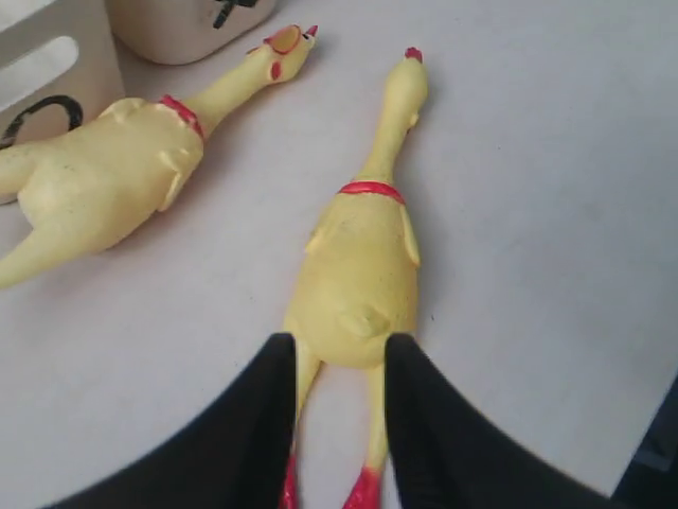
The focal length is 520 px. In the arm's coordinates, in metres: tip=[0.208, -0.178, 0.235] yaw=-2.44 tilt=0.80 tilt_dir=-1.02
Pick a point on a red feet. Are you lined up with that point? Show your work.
Red feet: at (368, 483)
Where the gripper would land if lowered straight down: (278, 436)
Offset right in the picture: about 0.056 m
Offset up in the picture: about -0.027 m
Picture right, in the arm's axes = (cos(yaw), sin(yaw)) = (cos(-2.44), sin(-2.44)) = (-0.764, -0.645)
Picture up, in the arm's axes = (-sin(yaw), cos(yaw)) = (0.645, -0.764)
Move = offset right * picture right + offset up * picture up = 0.056 * (-0.764, -0.645) + (-0.027) * (0.645, -0.764) = (-0.060, -0.015) m
Target = tip + move = (0.208, -0.178) + (-0.060, -0.015) = (0.148, -0.193) m
Distance to move = sqrt((-0.060)^2 + (-0.015)^2) = 0.062 m
Lined up (within 0.02 m)? 0.062 >= 0.02, so no
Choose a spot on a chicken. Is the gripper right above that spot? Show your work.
Chicken: at (90, 182)
Where the gripper would land if lowered straight down: (278, 436)
Offset right in the picture: about -0.127 m
Offset up in the picture: about 0.140 m
Picture right, in the arm's axes = (cos(yaw), sin(yaw)) = (cos(-2.44), sin(-2.44)) = (-0.764, -0.645)
Picture up, in the arm's axes = (-sin(yaw), cos(yaw)) = (0.645, -0.764)
Move = offset right * picture right + offset up * picture up = -0.127 * (-0.764, -0.645) + 0.140 * (0.645, -0.764) = (0.187, -0.025) m
Target = tip + move = (0.208, -0.178) + (0.187, -0.025) = (0.395, -0.203) m
Distance to move = sqrt(0.187^2 + (-0.025)^2) = 0.189 m
Lined up (within 0.02 m)? 0.189 >= 0.02, so no
